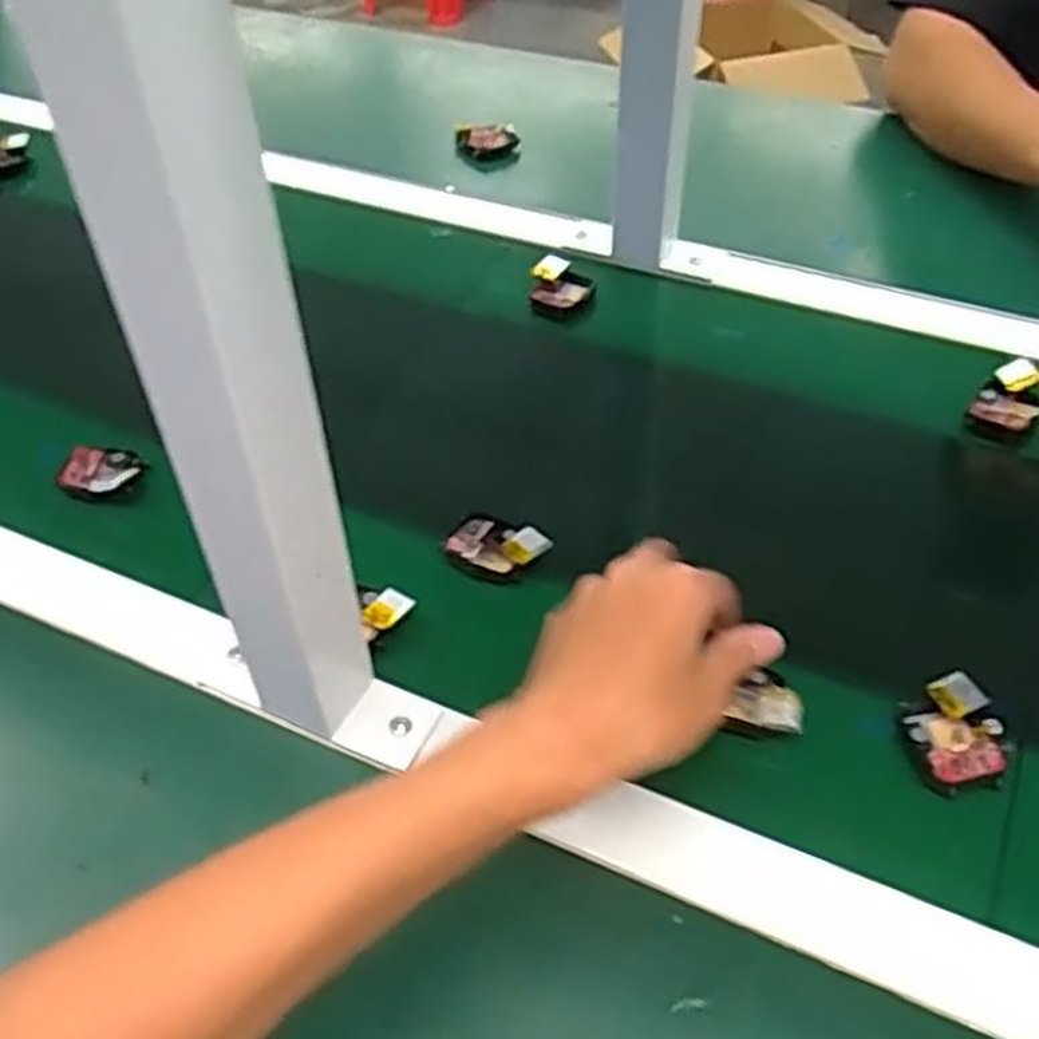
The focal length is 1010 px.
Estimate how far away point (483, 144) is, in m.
0.879
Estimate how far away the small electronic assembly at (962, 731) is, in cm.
46.8
